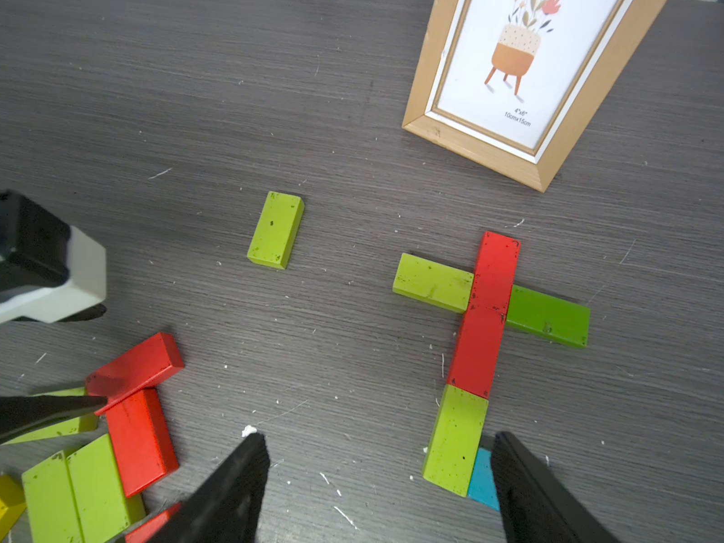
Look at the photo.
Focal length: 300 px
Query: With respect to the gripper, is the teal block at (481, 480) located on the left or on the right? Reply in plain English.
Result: The teal block at (481, 480) is positioned to the gripper's right.
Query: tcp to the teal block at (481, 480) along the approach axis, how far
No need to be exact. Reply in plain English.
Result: The axial distance from the jaws to the teal block at (481, 480) is 6 cm.
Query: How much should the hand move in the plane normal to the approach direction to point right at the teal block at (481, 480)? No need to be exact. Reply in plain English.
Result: The alignment correction needed for the teal block at (481, 480) in the gripper's own frame is 6 cm to the right and 11 cm down.
